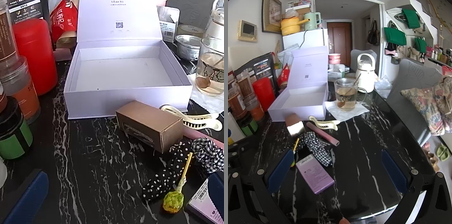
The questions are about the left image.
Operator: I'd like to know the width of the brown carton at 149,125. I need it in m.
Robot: 0.05 metres
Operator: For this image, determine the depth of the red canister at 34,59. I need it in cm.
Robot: 33 centimetres
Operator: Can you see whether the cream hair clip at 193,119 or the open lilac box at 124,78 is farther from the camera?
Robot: the open lilac box
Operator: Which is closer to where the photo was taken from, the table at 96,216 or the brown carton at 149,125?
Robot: the table
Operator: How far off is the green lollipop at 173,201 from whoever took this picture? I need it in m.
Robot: 0.21 metres
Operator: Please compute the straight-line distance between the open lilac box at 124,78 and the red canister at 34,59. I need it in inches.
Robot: 8 inches
